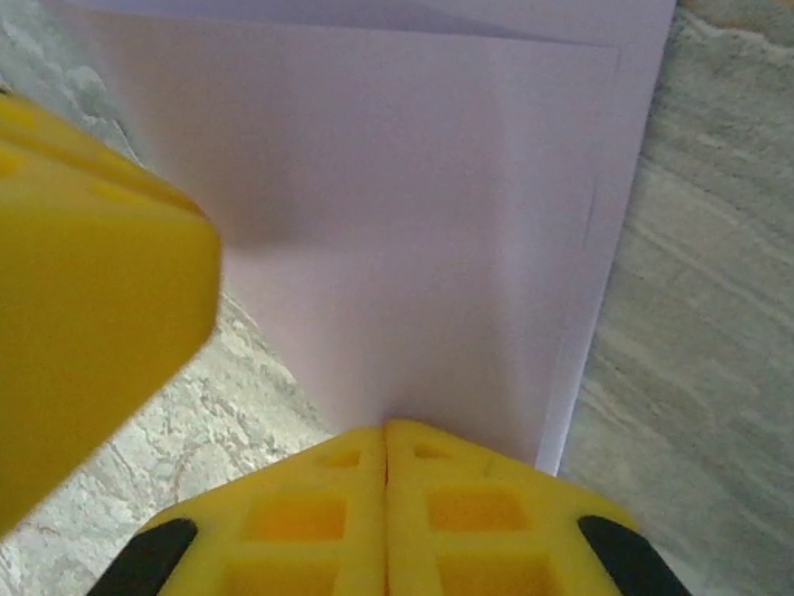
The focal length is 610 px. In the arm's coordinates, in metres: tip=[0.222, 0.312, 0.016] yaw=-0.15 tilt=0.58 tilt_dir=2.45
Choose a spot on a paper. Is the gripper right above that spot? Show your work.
Paper: at (388, 56)
Going straight down, the gripper lands at: (394, 448)
Offset right in the image ≈ 0.001 m
Offset up in the image ≈ 0.059 m
Image right, in the arm's axes = (cos(yaw), sin(yaw)) = (cos(-0.15), sin(-0.15)) = (0.989, -0.149)
Image up, in the arm's axes = (-sin(yaw), cos(yaw)) = (0.149, 0.989)
Move = offset right × image right + offset up × image up = 0.001 × (0.989, -0.149) + 0.059 × (0.149, 0.989) = (0.010, 0.058) m
New position = tip + move = (0.222, 0.312) + (0.010, 0.058) = (0.232, 0.370) m
Length of the move = √(0.010² + 0.058²) = 0.059 m
Lined up (within 0.02 m)? 0.059 ≥ 0.02, so no
